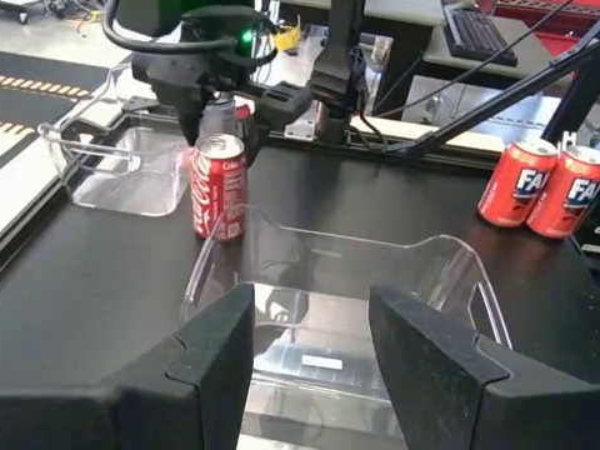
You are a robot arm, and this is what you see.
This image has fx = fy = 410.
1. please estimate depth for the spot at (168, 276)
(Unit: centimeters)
Approx. 46.2 centimeters.
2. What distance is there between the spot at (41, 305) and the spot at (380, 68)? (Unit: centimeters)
Approx. 102.3 centimeters.
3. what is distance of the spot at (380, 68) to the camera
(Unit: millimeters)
Approx. 1139 millimeters.
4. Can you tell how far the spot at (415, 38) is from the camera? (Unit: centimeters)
Approx. 105.1 centimeters.
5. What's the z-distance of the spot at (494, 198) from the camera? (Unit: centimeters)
Approx. 60.1 centimeters.
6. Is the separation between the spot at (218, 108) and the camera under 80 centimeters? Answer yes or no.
Yes.
